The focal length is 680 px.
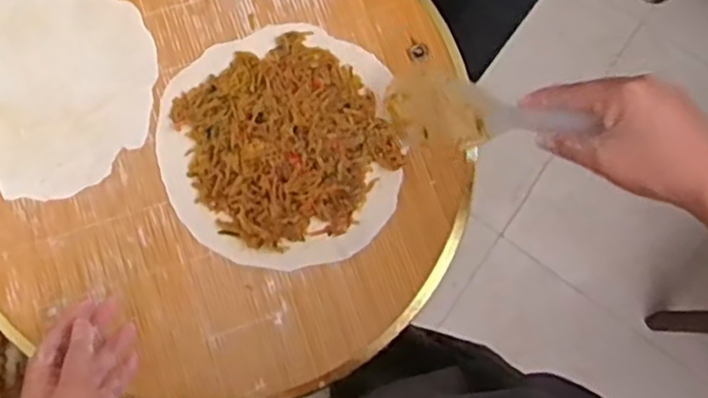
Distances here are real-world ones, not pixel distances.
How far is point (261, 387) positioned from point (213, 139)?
0.203 meters

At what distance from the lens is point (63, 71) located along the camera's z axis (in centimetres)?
56.2

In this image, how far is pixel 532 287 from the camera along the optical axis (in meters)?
1.514

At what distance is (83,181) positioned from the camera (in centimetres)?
55.5

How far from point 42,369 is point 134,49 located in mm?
273

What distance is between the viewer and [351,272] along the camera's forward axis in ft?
1.889

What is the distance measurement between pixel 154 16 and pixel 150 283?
23.5 cm

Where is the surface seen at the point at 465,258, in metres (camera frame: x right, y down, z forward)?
(0.220, 0.117, 1.486)

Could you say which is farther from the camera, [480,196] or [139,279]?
[480,196]

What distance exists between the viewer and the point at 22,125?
552 millimetres

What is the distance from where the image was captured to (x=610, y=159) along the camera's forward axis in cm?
46.6

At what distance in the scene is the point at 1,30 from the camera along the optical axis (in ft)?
1.836

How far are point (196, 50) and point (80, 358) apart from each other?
27.5cm

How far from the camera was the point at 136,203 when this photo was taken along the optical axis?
560mm

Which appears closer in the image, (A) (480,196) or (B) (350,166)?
(B) (350,166)

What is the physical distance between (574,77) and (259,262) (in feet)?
4.535

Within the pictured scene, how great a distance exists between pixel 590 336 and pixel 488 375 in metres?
1.021

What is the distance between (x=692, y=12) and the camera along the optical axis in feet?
5.309

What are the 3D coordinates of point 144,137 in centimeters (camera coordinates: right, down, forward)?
(-18.2, -5.3, 56.7)

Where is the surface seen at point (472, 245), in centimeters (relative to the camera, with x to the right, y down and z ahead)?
(23.5, 8.9, 149.0)
